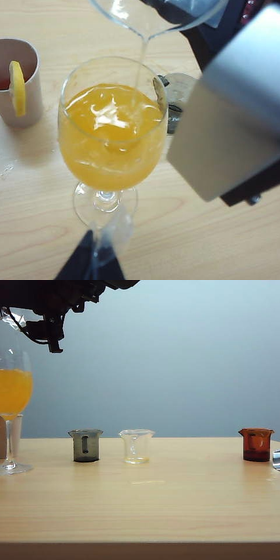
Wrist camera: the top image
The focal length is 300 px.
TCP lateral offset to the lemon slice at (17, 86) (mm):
90 to the left
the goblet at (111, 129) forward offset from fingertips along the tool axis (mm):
97
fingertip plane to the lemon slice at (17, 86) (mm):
188
